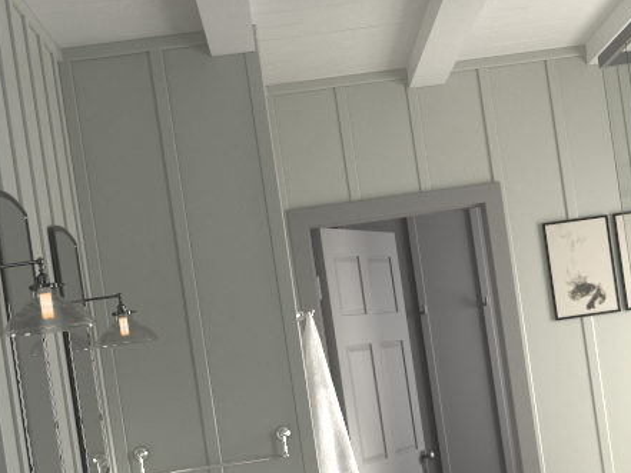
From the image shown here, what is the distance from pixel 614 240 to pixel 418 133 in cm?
105

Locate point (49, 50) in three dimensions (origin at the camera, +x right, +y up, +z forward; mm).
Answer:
(-965, 668, 4768)

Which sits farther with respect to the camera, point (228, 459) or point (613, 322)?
point (613, 322)

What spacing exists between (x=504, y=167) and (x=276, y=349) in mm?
1704

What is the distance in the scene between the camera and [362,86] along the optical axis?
19.7 feet

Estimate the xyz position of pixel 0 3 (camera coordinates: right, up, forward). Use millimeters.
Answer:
(-951, 699, 3997)

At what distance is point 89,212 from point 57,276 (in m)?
0.79

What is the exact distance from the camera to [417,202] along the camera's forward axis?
5.93m

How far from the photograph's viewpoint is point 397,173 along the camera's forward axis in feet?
19.6

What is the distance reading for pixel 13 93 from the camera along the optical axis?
3960 mm

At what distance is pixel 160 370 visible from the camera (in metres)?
4.84

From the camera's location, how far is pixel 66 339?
410cm

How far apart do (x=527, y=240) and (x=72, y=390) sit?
260 cm

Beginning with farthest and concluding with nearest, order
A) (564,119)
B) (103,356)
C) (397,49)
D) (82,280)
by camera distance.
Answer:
(564,119) > (397,49) > (103,356) > (82,280)

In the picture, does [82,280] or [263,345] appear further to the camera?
[263,345]

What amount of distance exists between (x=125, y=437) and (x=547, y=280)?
221cm

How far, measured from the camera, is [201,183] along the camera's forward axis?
491 centimetres

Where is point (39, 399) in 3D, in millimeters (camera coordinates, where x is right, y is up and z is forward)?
(-761, -451, 3497)

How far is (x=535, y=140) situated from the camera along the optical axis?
19.6 feet

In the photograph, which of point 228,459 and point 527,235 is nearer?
point 228,459

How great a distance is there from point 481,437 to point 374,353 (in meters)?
1.25

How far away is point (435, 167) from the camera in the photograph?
5.97m

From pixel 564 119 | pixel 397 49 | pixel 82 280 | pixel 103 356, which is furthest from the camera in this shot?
pixel 564 119
